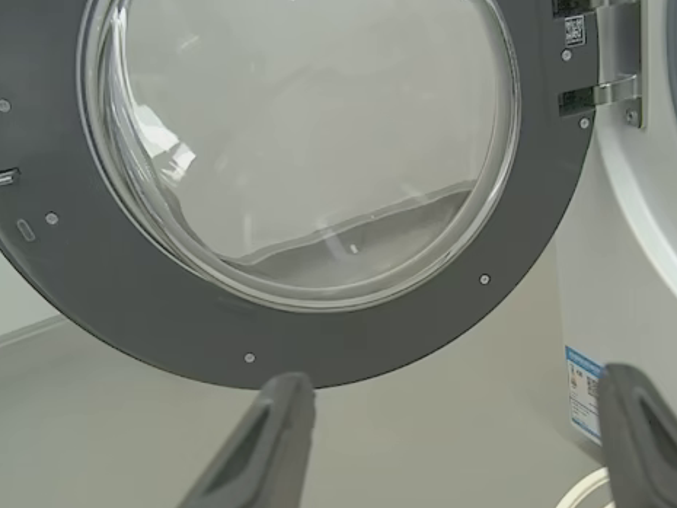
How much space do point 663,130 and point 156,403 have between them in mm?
806

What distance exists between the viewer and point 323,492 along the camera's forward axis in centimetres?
80.4

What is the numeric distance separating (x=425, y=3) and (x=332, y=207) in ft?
0.473

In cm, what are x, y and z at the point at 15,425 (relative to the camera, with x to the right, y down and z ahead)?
(-46.0, 25.0, 110.3)

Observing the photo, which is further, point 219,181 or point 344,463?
point 344,463

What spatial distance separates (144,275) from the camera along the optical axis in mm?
507

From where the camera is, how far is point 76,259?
49.5 cm

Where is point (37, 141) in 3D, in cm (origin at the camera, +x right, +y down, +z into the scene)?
(-17.8, -6.6, 46.8)

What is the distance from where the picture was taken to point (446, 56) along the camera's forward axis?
1.551 feet

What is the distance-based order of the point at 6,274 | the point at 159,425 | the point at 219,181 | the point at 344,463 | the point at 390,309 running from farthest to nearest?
the point at 6,274 > the point at 159,425 > the point at 344,463 > the point at 390,309 > the point at 219,181

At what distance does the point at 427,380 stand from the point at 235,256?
519mm

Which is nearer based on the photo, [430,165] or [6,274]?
[430,165]

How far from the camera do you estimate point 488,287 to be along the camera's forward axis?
565 mm

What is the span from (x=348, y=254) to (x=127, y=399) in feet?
2.291

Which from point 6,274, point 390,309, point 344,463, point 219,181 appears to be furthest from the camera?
point 6,274

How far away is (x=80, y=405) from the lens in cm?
111.4

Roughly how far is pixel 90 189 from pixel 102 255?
44mm

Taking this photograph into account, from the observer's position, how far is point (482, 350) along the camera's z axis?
989mm

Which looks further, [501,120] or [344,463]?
[344,463]

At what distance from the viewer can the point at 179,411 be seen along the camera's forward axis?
3.385 ft

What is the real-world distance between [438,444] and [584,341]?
231mm

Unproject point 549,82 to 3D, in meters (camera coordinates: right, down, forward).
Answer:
(0.151, -0.124, 0.507)

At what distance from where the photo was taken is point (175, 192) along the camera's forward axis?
0.480m
